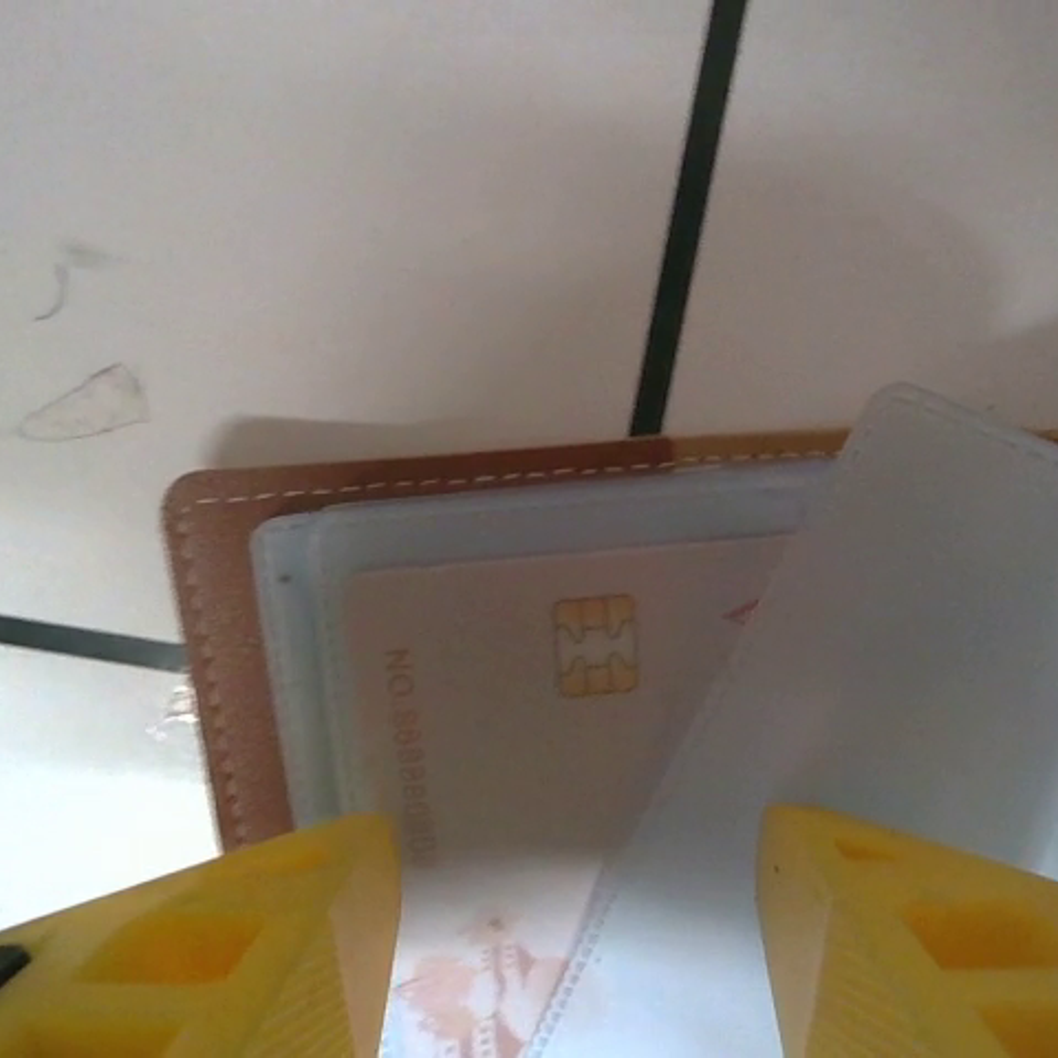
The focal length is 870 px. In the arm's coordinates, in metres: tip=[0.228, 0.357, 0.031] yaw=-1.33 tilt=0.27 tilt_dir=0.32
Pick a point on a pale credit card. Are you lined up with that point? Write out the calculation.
Pale credit card: pixel (541, 662)
Going straight down, the gripper lands at: (579, 820)
Offset right in the image ~ -0.003 m
Offset up in the image ~ 0.019 m
Image right, in the arm's axes = (cos(yaw), sin(yaw)) = (cos(-1.33), sin(-1.33)) = (0.238, -0.971)
Image up, in the arm's axes = (-sin(yaw), cos(yaw)) = (0.971, 0.238)
Move = offset right * image right + offset up * image up = -0.003 * (0.238, -0.971) + 0.019 * (0.971, 0.238) = (0.018, 0.007) m
New position = tip + move = (0.228, 0.357) + (0.018, 0.007) = (0.246, 0.364) m
Length of the move = sqrt(0.018**2 + 0.007**2) = 0.019 m
Lined up (within 0.02 m)? 0.019 < 0.02, so yes
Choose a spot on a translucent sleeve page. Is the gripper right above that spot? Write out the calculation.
Translucent sleeve page: pixel (937, 642)
Going straight down, the gripper lands at: (579, 820)
Offset right in the image ~ 0.040 m
Offset up in the image ~ 0.021 m
Image right, in the arm's axes = (cos(yaw), sin(yaw)) = (cos(-1.33), sin(-1.33)) = (0.238, -0.971)
Image up, in the arm's axes = (-sin(yaw), cos(yaw)) = (0.971, 0.238)
Move = offset right * image right + offset up * image up = 0.040 * (0.238, -0.971) + 0.021 * (0.971, 0.238) = (0.030, -0.034) m
New position = tip + move = (0.228, 0.357) + (0.030, -0.034) = (0.258, 0.323) m
Length of the move = sqrt(0.030**2 + (-0.034)**2) = 0.045 m
Lined up (within 0.02 m)? 0.045 >= 0.02, so no
